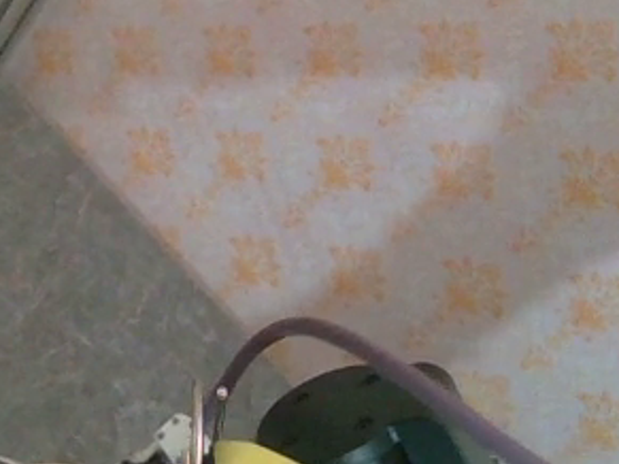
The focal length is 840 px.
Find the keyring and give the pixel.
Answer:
[201, 439]

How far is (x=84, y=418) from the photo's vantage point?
52.3 centimetres

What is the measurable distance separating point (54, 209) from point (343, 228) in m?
0.244

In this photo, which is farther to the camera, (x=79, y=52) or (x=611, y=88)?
(x=79, y=52)

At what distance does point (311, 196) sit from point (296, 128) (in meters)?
0.060

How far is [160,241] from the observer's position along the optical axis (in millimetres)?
787

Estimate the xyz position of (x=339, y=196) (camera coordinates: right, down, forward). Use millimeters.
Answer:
(24, -30, 721)

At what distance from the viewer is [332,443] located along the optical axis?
0.921 feet

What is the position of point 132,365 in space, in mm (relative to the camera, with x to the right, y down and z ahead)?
(-126, 95, 592)

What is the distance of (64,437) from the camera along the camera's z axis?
499 mm

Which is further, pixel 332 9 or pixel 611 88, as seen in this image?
pixel 332 9

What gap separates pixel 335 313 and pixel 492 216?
0.158m

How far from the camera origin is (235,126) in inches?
29.16

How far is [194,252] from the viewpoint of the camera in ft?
2.552

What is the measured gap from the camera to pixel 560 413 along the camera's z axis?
0.694 m

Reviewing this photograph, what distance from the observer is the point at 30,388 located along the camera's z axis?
50.9 cm

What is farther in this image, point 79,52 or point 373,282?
point 79,52

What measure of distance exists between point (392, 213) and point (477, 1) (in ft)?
0.593
